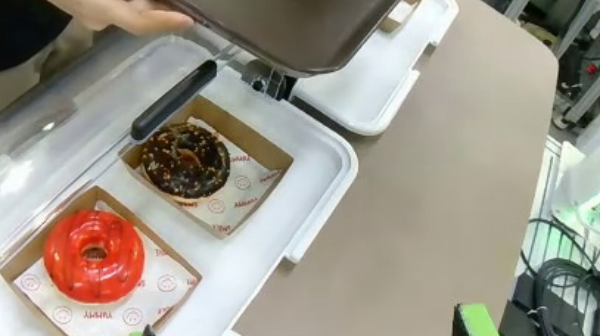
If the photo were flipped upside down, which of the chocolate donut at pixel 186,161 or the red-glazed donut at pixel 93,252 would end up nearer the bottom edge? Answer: the chocolate donut
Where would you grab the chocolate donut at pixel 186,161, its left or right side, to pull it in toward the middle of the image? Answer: right
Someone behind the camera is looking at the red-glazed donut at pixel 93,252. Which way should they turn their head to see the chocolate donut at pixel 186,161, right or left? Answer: right
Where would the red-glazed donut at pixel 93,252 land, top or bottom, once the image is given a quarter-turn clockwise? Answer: top
